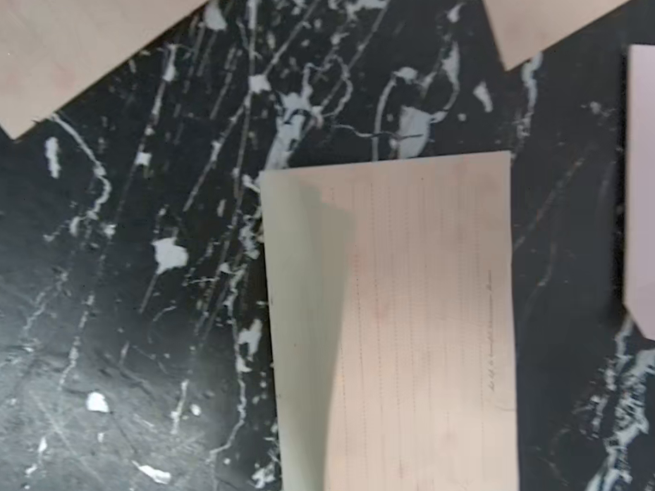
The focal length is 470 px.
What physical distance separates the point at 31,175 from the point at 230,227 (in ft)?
0.20

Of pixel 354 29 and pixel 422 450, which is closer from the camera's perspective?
pixel 354 29

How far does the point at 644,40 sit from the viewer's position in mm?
222

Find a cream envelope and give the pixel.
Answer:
[301,330]

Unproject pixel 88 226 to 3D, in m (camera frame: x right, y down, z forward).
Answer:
(-0.075, -0.005, 0.148)

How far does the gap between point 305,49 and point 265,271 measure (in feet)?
0.24

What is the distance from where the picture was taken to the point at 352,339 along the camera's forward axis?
7.16 inches

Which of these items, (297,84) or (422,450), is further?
(422,450)

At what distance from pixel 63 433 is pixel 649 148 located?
0.27 meters

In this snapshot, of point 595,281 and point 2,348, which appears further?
point 595,281

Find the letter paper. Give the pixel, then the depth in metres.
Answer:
(430, 338), 0.196 metres

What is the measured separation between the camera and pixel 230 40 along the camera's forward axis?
0.520 ft

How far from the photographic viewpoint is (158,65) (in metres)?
0.15

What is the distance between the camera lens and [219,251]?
16.3 cm

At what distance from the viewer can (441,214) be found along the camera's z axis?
0.630ft

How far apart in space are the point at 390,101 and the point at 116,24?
9.6 cm

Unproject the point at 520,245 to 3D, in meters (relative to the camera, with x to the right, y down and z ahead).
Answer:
(0.085, 0.000, 0.208)

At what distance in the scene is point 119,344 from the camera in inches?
6.09

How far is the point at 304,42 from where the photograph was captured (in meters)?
0.17
